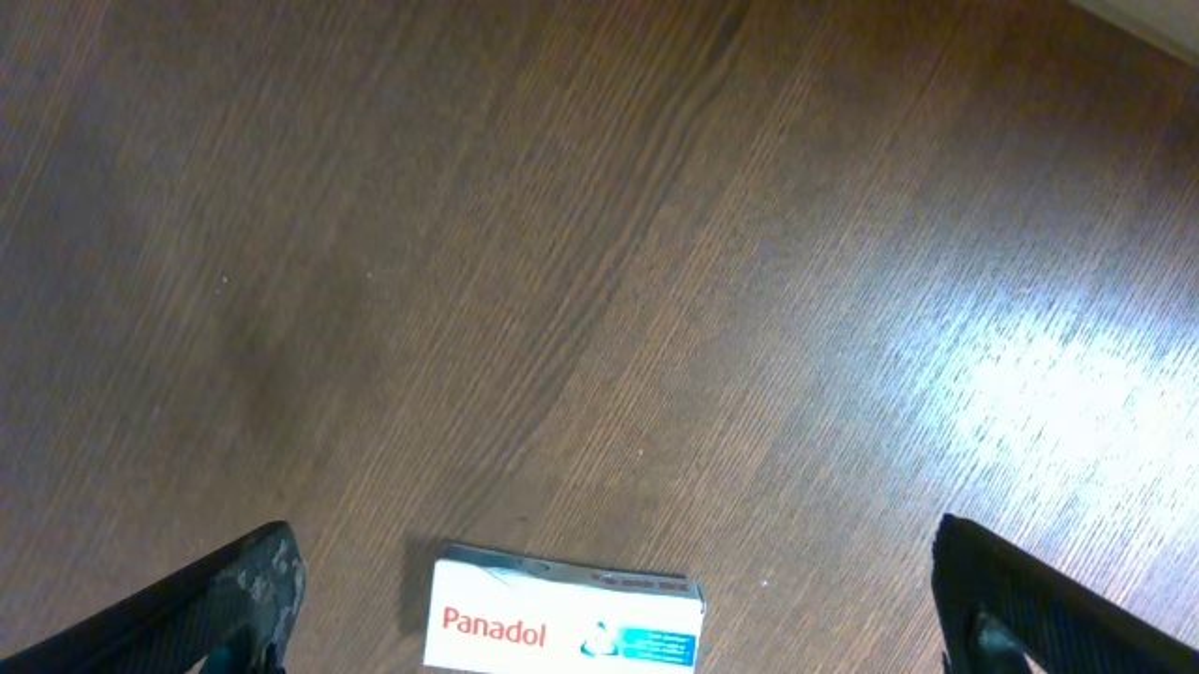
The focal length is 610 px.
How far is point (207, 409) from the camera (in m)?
0.300
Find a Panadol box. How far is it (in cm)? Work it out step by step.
Position in the image: (531, 615)
Edges: (432, 603), (697, 641)
Span in the image = √((697 − 432)² + (641 − 603)²) = 268 px
Physical span ≈ 11.9 cm
Distance from the camera = focal length × physical span ÷ span in the image = 610 × 11.9 ÷ 268 = 27.1 cm
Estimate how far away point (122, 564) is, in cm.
30.7
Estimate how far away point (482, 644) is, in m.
0.270
